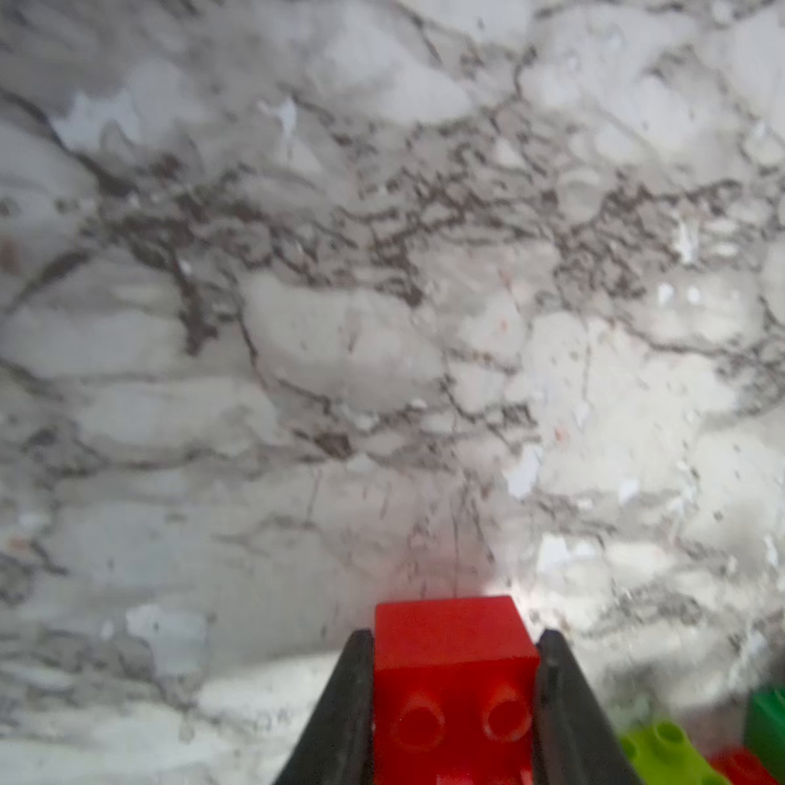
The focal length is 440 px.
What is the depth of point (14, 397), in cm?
7.7
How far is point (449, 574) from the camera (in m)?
0.11
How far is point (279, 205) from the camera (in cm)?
8.2
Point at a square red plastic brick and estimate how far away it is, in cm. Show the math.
Location: (455, 652)
Edge pixels: (373, 690), (532, 690)
Span in pixels = 532 - 373 = 159 px
Physical span: about 2.9 cm
Depth = focal length * physical span / span in pixels = 440 * 2.9 / 159 = 8.0 cm
